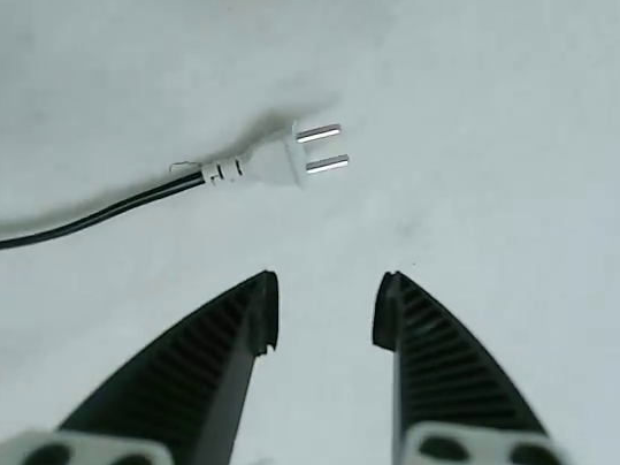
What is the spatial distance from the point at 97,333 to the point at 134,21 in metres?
0.132

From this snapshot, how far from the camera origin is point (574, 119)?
22.4 cm

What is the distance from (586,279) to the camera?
0.270 m

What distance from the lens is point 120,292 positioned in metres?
0.221

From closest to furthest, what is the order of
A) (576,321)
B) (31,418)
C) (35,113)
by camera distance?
(35,113) → (31,418) → (576,321)

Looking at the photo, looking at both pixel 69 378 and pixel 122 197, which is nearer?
pixel 122 197

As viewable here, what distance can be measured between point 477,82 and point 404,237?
71mm

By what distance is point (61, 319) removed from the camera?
0.222 meters

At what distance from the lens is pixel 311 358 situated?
252 mm

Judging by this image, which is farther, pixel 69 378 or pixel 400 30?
pixel 69 378

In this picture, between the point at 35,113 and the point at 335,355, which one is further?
the point at 335,355

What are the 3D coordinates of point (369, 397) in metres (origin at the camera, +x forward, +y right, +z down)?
(0.272, 0.030, 0.084)

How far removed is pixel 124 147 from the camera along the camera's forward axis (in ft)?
0.637

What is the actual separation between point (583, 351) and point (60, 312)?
0.878ft

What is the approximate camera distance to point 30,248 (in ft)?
0.671

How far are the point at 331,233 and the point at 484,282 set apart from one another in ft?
0.267

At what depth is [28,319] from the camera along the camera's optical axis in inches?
8.59

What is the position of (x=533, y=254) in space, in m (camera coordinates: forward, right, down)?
(0.254, 0.105, 0.010)

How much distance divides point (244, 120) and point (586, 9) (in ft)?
0.450

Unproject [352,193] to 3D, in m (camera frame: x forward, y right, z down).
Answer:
(0.222, 0.018, -0.016)

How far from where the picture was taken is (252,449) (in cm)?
27.3

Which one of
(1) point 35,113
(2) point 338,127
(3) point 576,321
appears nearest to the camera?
(1) point 35,113

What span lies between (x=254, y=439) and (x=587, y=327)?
0.603 feet
